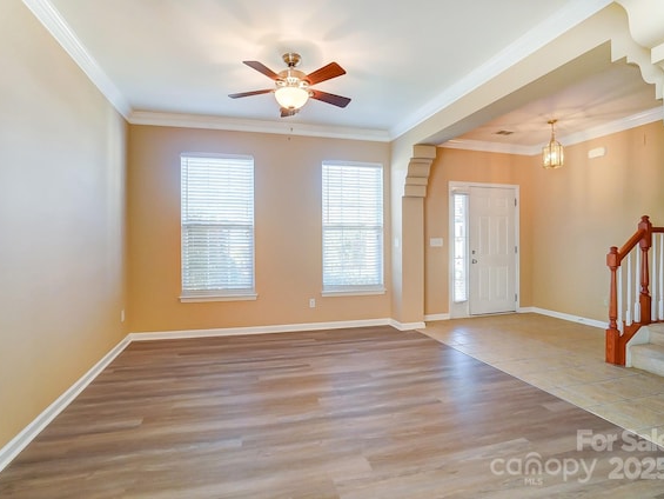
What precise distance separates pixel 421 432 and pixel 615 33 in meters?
2.79

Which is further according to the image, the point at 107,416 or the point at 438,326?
the point at 438,326

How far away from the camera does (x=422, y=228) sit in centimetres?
500

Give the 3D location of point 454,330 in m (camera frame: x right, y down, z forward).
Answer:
(1.73, 1.14, 4.81)

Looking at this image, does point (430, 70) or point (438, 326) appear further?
point (438, 326)

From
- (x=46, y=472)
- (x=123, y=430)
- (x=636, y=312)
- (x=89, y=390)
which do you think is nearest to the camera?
(x=46, y=472)

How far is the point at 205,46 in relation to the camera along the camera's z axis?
275 cm

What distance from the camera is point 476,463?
1.94 m

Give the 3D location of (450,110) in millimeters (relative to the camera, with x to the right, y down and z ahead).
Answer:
(1285, -1512, 3677)

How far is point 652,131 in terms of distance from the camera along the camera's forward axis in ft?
14.2

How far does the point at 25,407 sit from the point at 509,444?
304cm

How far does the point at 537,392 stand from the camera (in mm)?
2829

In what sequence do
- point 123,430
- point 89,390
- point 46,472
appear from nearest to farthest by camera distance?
point 46,472 → point 123,430 → point 89,390

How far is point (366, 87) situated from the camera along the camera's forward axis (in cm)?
356

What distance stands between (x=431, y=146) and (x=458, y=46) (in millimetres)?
1778

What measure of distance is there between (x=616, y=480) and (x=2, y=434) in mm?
3386

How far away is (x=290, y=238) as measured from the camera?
15.5 feet

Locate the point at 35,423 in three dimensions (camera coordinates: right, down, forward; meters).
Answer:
(-1.94, 1.14, 2.14)

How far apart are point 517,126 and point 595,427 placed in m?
3.87

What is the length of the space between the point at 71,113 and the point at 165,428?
254cm

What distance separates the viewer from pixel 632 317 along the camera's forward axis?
3.92 meters

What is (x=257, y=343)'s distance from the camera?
419 centimetres

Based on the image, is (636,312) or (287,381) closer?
(287,381)
